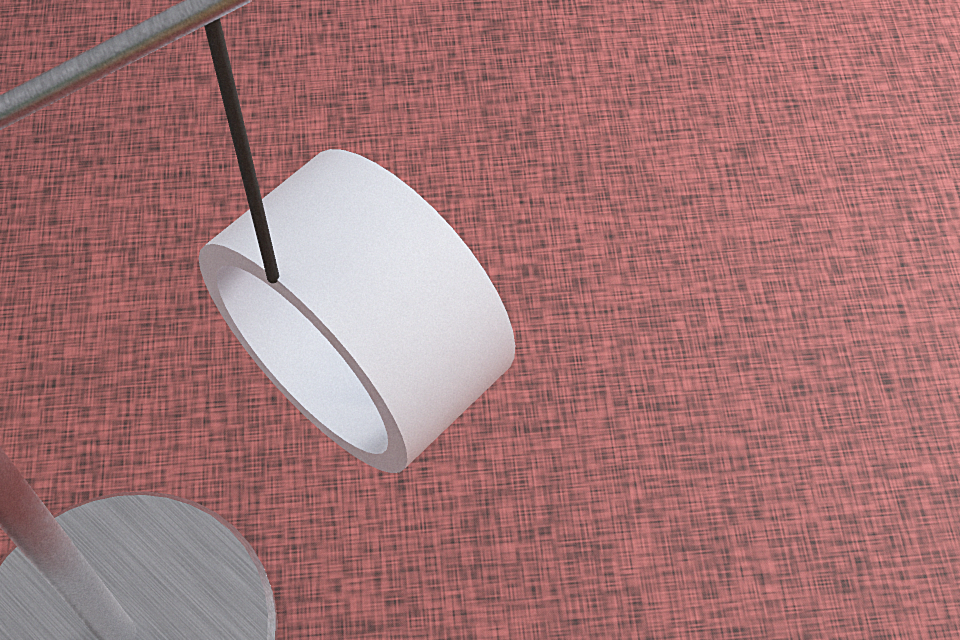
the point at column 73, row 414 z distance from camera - 61.8 cm
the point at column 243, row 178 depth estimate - 31.4 cm
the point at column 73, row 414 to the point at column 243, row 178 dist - 34.4 cm
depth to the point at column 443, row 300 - 36.7 cm
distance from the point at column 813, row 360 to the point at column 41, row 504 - 38.0 cm
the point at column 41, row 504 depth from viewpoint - 42.8 cm
